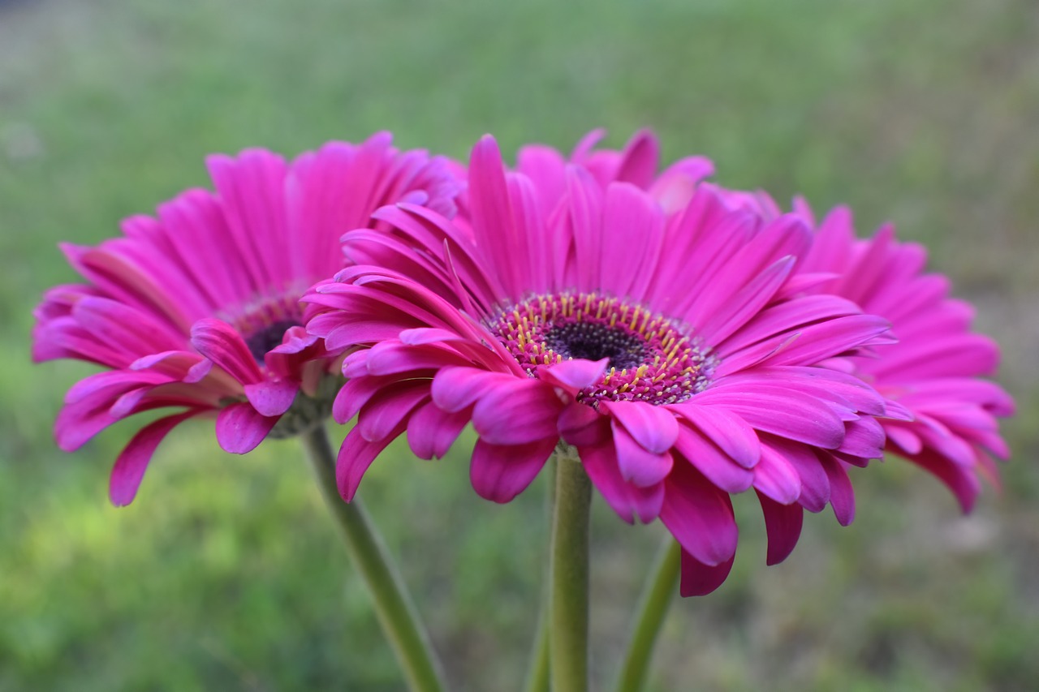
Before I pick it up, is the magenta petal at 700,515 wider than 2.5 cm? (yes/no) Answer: no
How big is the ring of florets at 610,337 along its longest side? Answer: approximately 4.6 cm
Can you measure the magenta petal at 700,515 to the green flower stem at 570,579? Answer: approximately 3.2 cm
